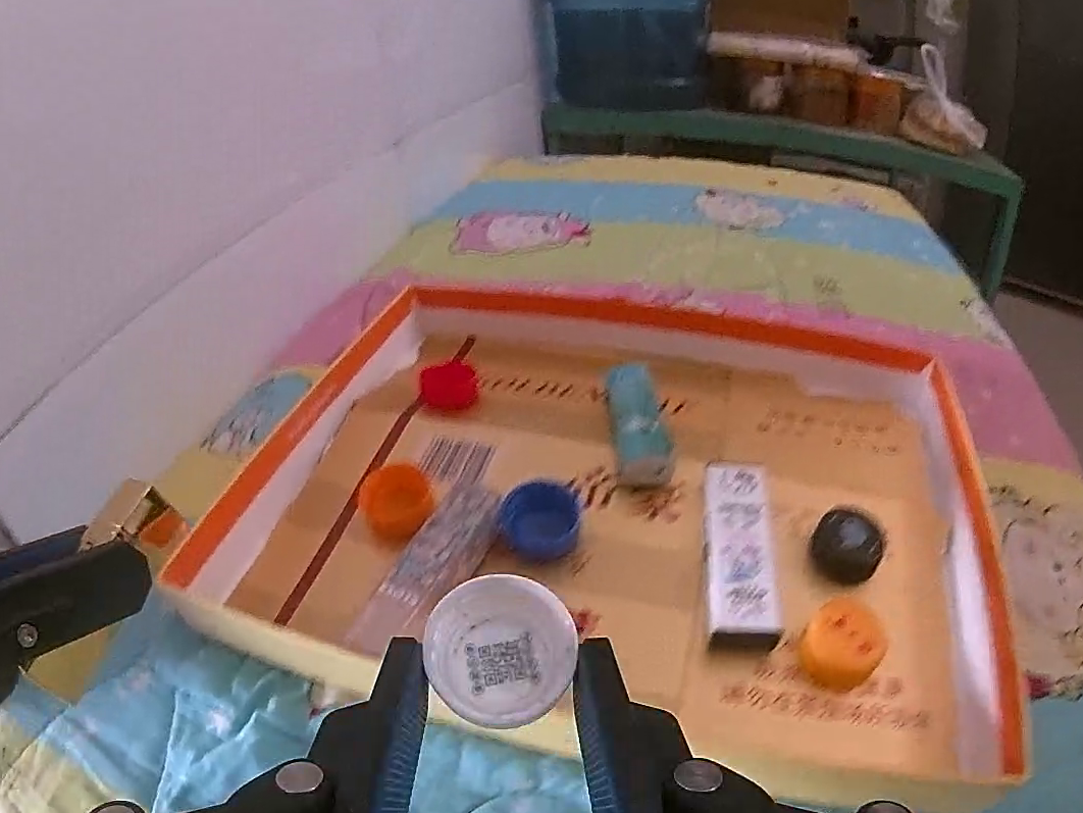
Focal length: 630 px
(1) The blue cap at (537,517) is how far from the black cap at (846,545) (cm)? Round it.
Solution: 12 centimeters
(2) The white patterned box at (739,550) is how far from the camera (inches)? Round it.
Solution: 8 inches
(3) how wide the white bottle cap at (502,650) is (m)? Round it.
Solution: 0.03 meters
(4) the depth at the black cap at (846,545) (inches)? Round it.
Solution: 8 inches
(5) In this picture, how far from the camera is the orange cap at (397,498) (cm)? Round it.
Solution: 26 centimeters
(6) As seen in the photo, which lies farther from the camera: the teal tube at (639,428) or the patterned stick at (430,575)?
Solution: The teal tube
